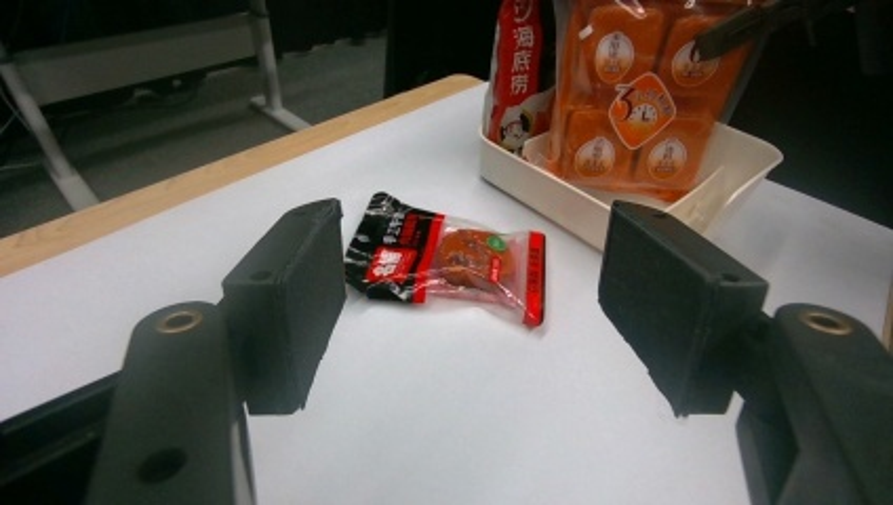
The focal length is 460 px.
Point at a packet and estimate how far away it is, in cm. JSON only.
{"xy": [422, 253], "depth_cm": 36.0}
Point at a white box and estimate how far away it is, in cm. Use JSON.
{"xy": [742, 156], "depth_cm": 39.9}
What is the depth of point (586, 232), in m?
0.398
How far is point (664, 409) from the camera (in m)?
0.294
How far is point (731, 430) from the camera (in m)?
0.287
